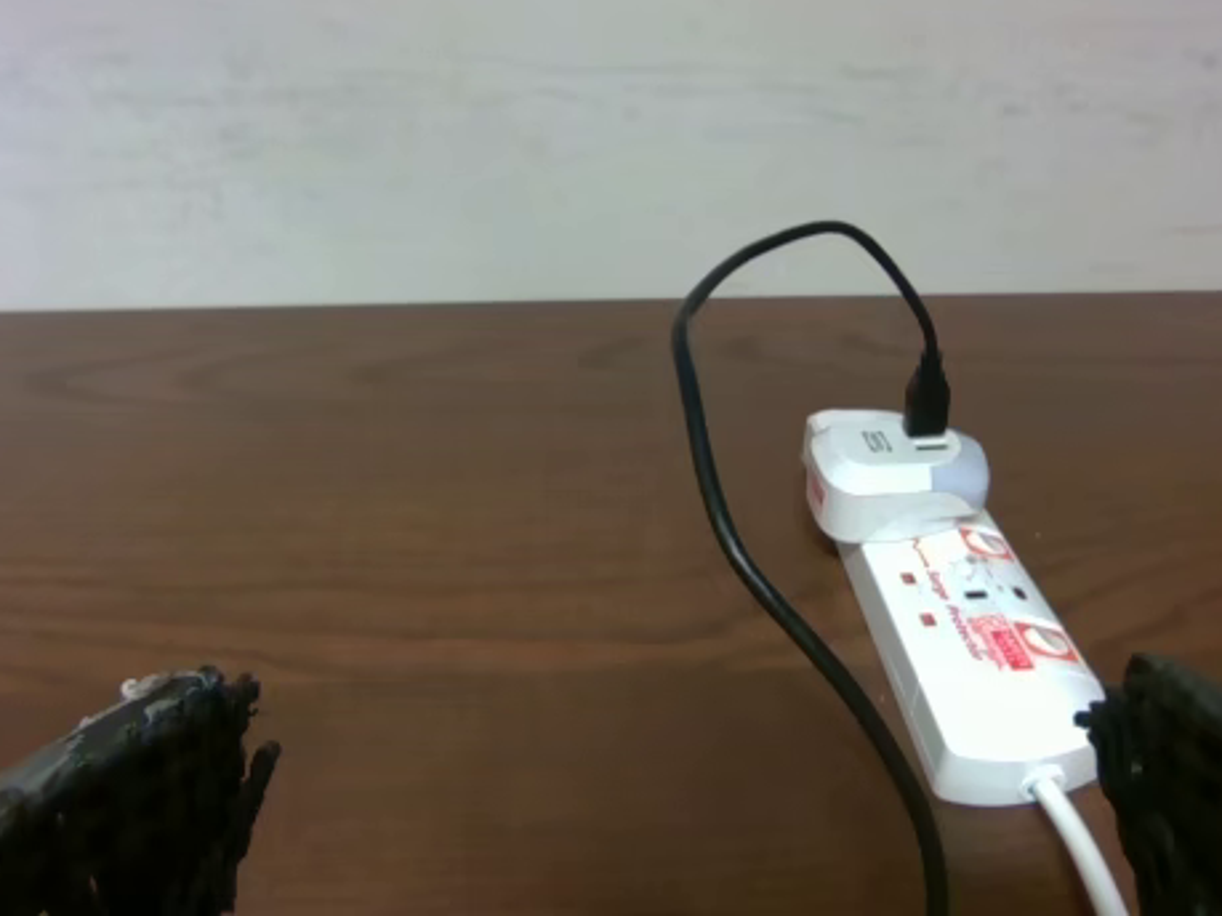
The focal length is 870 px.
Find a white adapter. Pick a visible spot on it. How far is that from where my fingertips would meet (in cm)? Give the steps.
Where the fingertips would meet: at (653, 749), depth ~ 9.5 cm
White adapter: at (991, 677), depth ~ 28.7 cm
Ahead = object depth - fingertip depth = 28.7 - 9.5 = 19.2 cm
Right of the fingertips ~ 11.3 cm
Down from the fingertips ~ 4.7 cm
Total distance = sqrt(ahead**2 + right**2 + down**2) = sqrt(19.2**2 + 11.3**2 + 4.7**2) = 22.8 cm
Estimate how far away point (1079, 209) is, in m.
0.610
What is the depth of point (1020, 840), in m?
0.261
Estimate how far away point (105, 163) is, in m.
0.554
